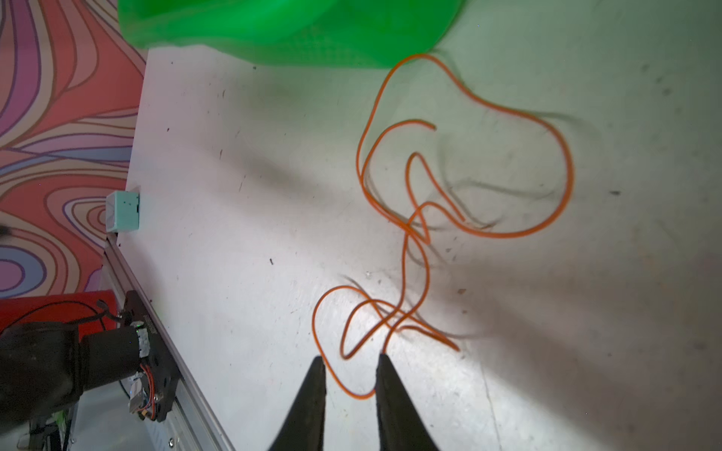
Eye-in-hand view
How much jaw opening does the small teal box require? Approximately 5.3 centimeters.
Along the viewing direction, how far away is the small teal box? Approximately 41.6 centimeters.
